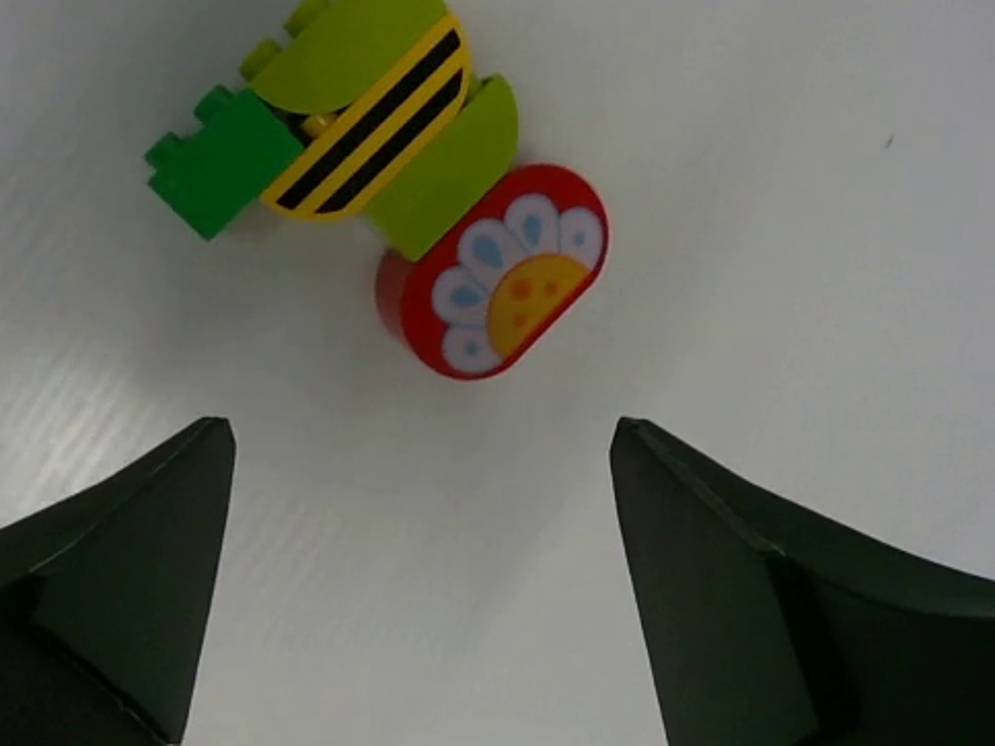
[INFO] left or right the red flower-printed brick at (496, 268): right
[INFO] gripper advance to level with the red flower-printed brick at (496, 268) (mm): 67
